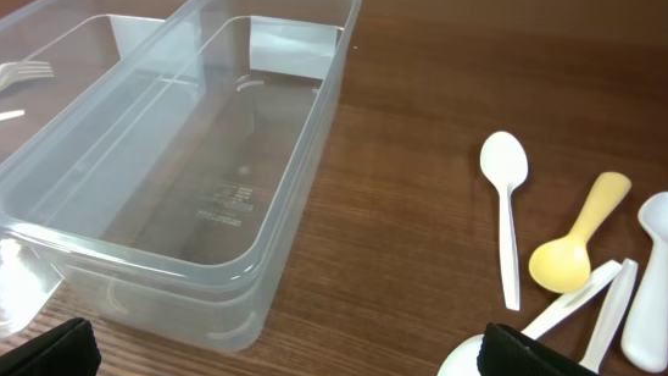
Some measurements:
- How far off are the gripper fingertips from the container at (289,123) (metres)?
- Distance is 0.304 meters.
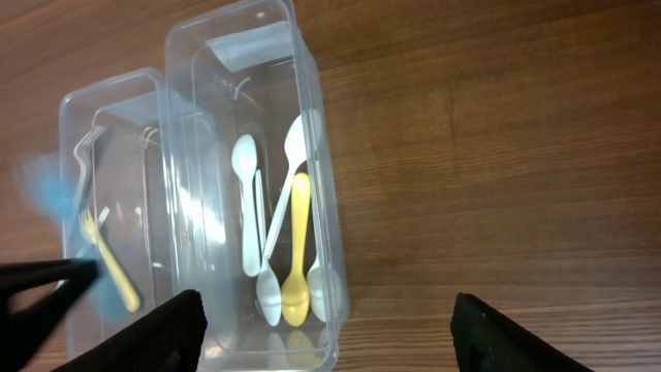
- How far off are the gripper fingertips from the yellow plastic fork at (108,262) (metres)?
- Distance is 0.439 meters.
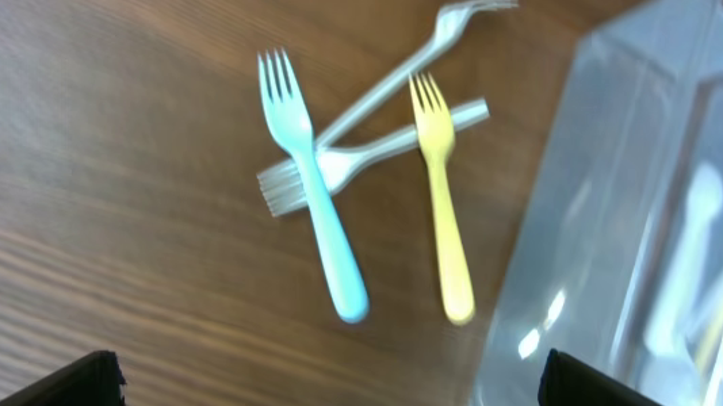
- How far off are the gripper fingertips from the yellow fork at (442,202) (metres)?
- Distance is 0.202 meters.
